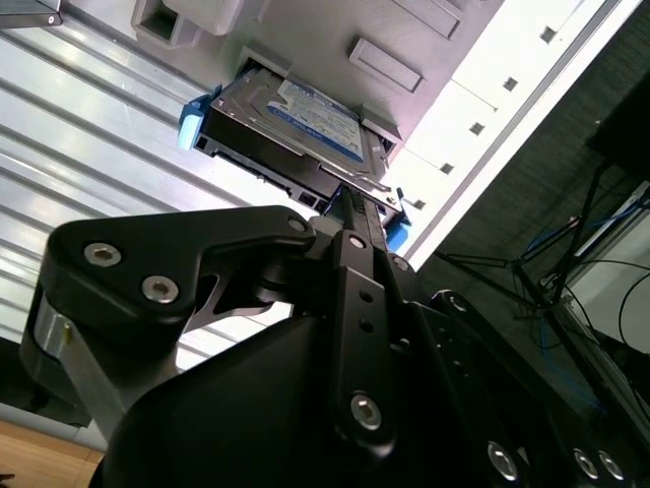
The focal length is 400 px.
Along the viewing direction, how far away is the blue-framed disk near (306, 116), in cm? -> 23.0 cm
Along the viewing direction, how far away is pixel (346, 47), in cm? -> 29.2 cm
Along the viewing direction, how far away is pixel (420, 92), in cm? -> 30.4 cm
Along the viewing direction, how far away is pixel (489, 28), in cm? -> 28.9 cm
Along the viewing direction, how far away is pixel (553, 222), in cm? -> 128.7 cm
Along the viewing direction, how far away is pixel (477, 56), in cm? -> 30.0 cm
